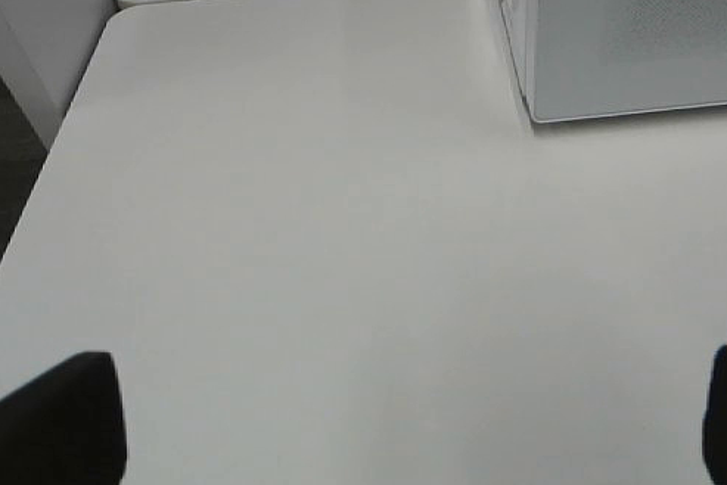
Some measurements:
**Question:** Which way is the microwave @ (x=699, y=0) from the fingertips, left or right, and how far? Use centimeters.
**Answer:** right by 17.8 centimeters

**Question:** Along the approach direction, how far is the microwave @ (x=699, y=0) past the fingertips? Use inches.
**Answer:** 14.2 inches

